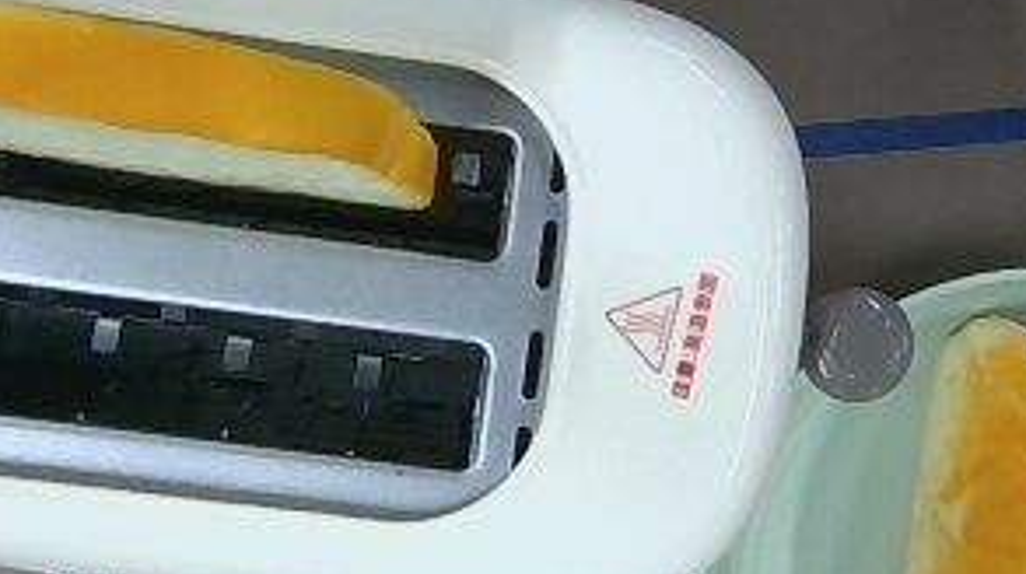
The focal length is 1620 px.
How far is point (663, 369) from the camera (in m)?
0.32
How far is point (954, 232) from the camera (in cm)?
49.0
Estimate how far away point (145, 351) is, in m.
0.36
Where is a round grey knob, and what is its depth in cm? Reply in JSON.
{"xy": [856, 327], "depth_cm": 34.3}
